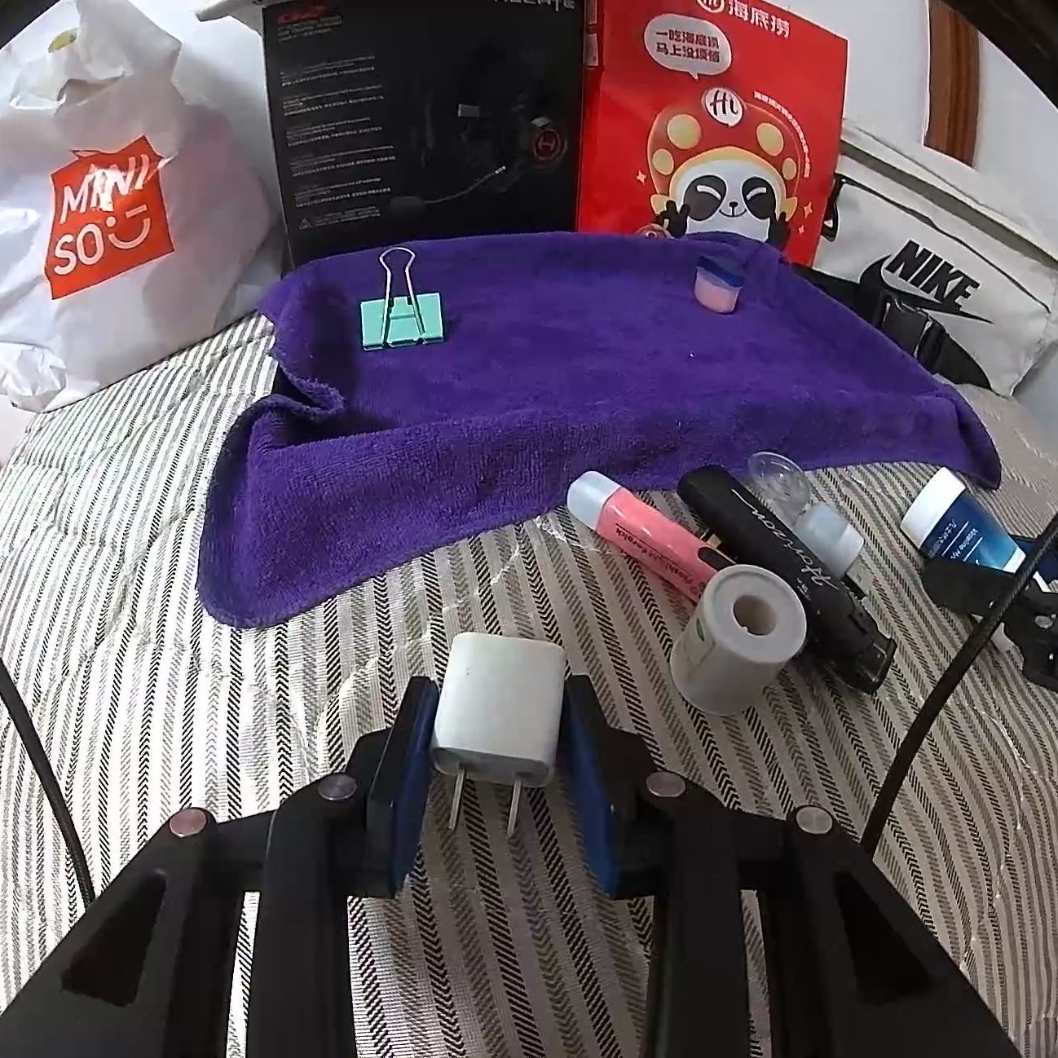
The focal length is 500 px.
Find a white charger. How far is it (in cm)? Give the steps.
Location: (503, 688)
Edges: (434, 726), (557, 742)
Size in the image = √((557 - 434)² + (742 - 726)²) = 124 px
True size ≈ 2.5 cm
Depth = focal length × true size / size in the image = 500 × 2.5 / 124 = 10.1 cm
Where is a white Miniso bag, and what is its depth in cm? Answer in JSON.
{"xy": [172, 228], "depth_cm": 18.7}
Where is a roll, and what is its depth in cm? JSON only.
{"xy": [747, 625], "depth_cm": 11.5}
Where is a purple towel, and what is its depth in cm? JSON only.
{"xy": [579, 353], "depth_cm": 22.8}
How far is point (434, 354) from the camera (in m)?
0.226
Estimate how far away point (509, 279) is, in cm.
27.5
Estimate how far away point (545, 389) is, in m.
0.206
